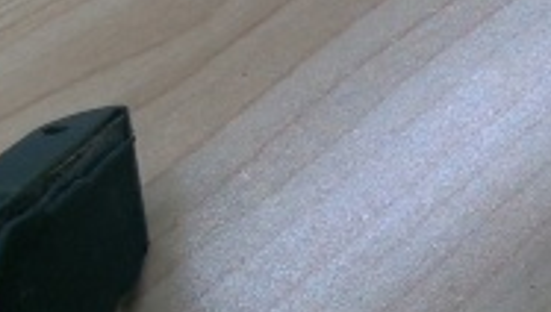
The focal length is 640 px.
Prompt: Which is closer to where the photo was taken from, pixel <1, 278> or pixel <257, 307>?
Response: pixel <1, 278>

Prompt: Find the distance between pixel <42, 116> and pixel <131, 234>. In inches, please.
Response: roughly 1.4in

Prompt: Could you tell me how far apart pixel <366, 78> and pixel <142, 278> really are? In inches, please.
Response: roughly 1.9in

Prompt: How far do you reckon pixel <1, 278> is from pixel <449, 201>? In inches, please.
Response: roughly 2.5in

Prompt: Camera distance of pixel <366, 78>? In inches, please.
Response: roughly 4.3in

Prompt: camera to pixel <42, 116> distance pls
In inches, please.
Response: roughly 4.5in

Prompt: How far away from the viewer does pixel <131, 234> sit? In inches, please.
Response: roughly 3.6in

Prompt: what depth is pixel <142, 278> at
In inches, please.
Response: roughly 4.0in

